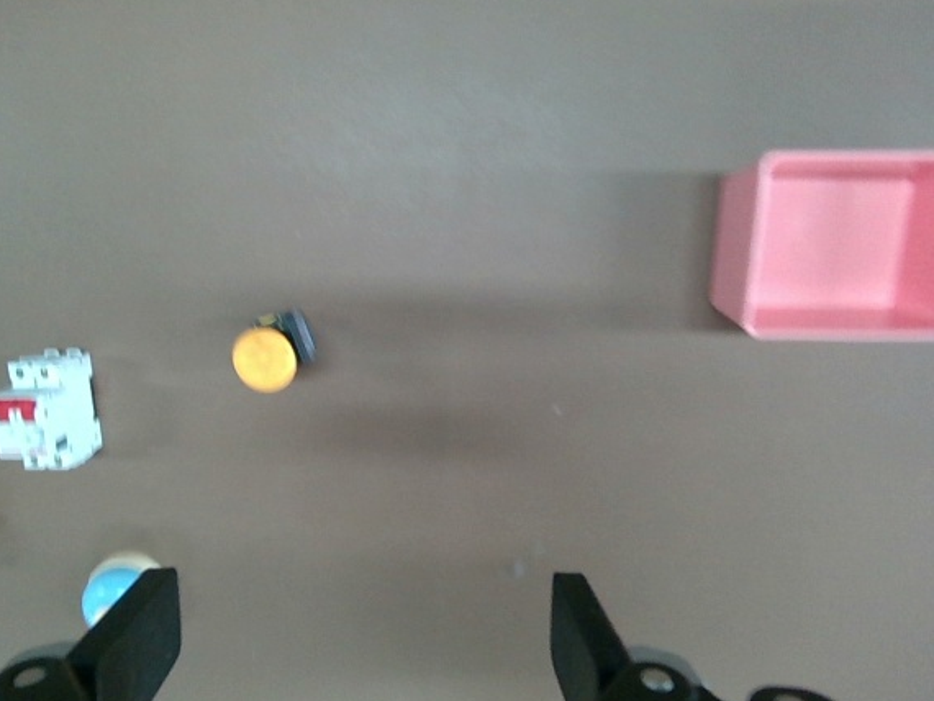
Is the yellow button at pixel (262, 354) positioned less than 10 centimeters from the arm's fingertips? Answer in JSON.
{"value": false}
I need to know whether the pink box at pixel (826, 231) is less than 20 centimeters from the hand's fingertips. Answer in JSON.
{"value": false}
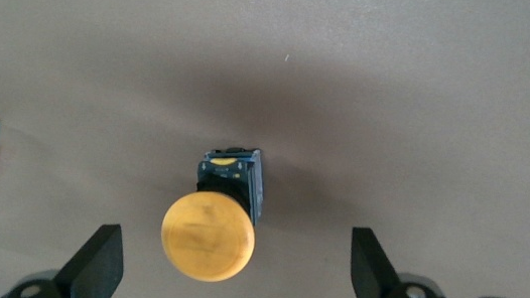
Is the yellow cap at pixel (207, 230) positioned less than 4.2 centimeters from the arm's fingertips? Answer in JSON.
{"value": true}
